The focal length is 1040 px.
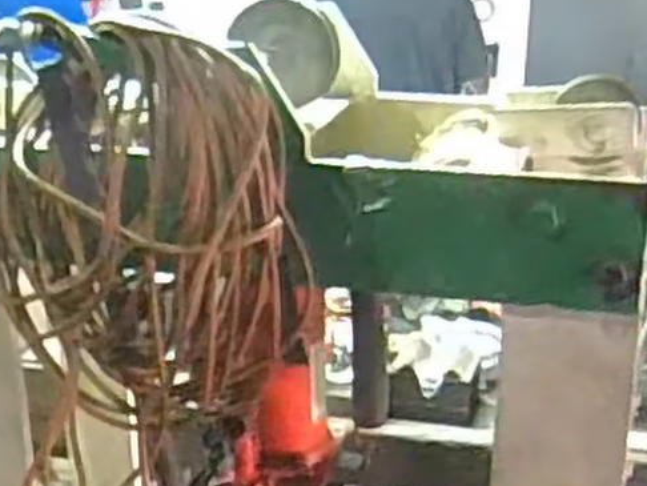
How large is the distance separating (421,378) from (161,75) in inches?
32.49

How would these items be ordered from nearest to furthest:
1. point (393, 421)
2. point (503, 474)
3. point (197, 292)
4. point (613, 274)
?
point (197, 292), point (613, 274), point (503, 474), point (393, 421)

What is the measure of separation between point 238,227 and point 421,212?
0.220 meters

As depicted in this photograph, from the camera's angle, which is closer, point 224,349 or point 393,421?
point 224,349

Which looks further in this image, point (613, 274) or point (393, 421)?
point (393, 421)

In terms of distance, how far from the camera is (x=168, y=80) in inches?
34.25

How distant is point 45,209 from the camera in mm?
996

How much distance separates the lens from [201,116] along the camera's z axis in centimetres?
86.1

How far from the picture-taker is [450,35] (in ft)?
9.344

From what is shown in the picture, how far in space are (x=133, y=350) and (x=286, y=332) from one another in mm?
153

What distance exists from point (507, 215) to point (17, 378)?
1.892 feet

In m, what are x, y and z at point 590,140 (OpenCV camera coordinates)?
(0.253, -0.097, 1.015)

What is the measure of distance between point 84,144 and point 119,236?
157mm

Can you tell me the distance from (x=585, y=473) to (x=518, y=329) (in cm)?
16.0

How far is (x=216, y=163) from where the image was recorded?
0.856 metres

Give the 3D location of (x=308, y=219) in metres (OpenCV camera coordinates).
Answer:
(-0.015, -0.023, 1.016)

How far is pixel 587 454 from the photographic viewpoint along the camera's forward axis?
3.349 ft

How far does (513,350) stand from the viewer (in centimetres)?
101.4

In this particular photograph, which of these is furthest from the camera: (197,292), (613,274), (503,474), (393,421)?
(393,421)

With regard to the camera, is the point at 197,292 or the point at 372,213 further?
the point at 372,213

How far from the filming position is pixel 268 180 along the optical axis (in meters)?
0.880

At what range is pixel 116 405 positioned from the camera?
3.383ft

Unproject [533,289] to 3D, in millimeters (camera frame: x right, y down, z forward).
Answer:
(196, 44, 988)
